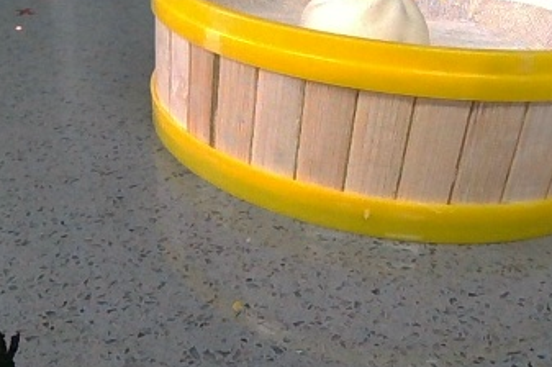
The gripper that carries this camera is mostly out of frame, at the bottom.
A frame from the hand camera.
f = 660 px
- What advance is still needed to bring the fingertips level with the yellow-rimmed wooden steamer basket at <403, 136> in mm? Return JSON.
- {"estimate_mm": 119}
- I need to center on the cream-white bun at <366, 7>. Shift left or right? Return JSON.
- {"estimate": "right"}
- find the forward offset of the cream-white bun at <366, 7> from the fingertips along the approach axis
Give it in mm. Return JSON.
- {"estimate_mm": 203}
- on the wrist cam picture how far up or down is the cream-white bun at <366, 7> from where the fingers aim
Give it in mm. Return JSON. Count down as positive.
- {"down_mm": -13}
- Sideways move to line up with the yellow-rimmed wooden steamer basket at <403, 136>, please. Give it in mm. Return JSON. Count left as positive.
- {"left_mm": -50}
